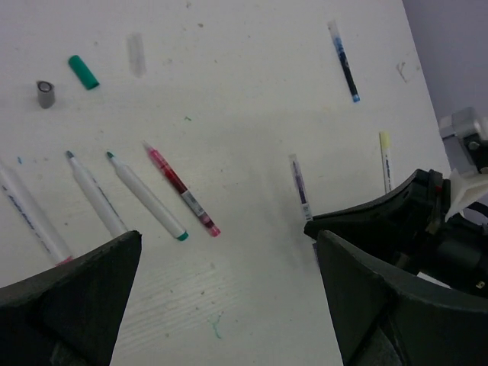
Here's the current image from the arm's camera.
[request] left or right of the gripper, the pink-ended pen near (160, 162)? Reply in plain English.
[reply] The answer is left.
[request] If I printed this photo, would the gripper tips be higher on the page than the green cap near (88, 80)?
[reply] No.
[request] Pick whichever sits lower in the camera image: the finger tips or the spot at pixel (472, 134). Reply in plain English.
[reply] The finger tips are lower in the camera image.
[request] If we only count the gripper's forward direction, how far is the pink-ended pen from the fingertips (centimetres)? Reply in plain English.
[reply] Approximately 13.8 centimetres.
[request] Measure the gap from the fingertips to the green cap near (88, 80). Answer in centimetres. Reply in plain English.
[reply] 23.0 centimetres from the fingertips.
